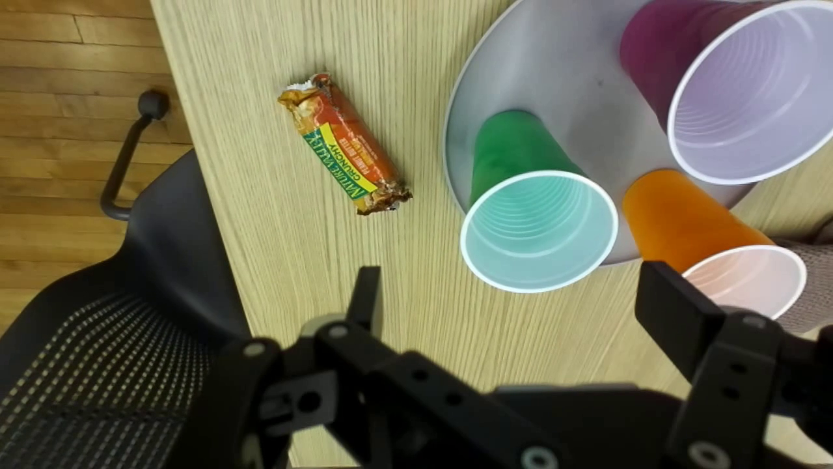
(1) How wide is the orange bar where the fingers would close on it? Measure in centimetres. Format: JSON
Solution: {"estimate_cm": 4.2}
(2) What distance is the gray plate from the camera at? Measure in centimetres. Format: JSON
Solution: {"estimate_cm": 33.8}
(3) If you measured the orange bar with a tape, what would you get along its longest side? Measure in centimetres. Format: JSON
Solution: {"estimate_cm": 11.5}
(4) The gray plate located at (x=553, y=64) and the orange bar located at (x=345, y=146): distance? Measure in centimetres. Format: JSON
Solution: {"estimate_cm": 15.9}
